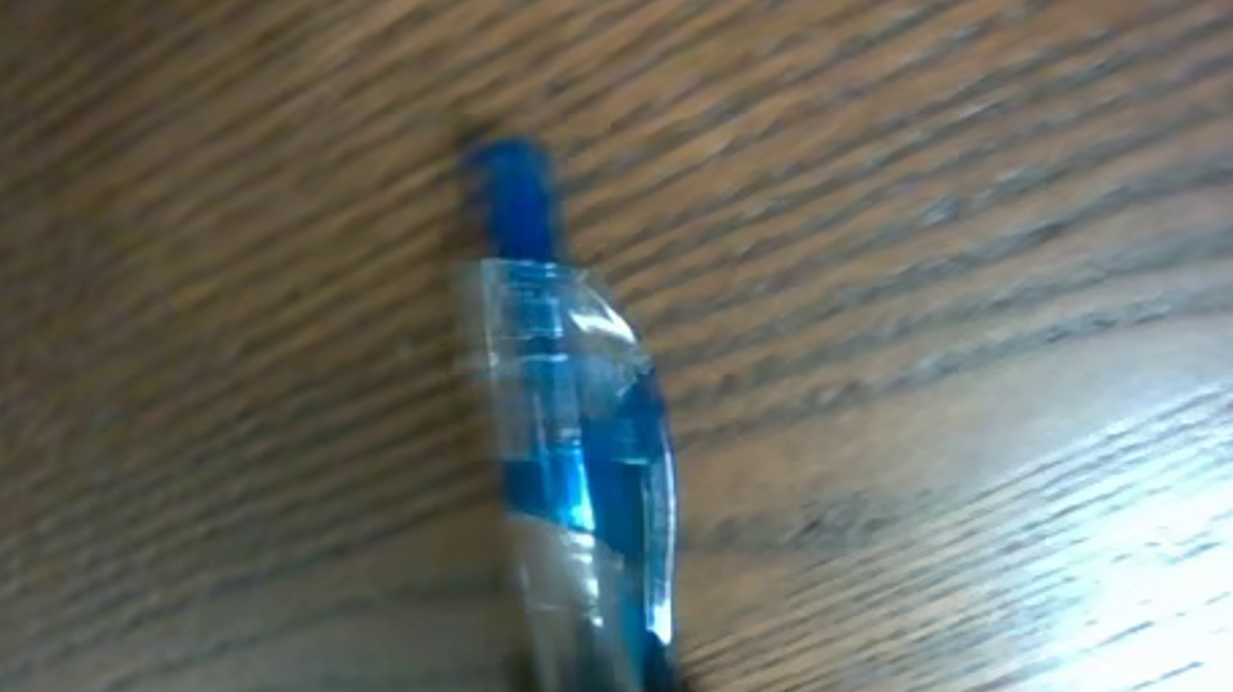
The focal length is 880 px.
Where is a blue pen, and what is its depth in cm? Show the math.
Location: (566, 364)
Endpoints: (511, 542), (674, 510)
Apparent size = sqrt((674 - 511)^2 + (542 - 510)^2) = 166 px
True size ≈ 1.8 cm
Depth = focal length * true size / apparent size = 880 * 1.8 / 166 = 9.5 cm
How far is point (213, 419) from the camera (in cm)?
9.5
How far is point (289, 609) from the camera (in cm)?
9.9
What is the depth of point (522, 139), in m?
0.087
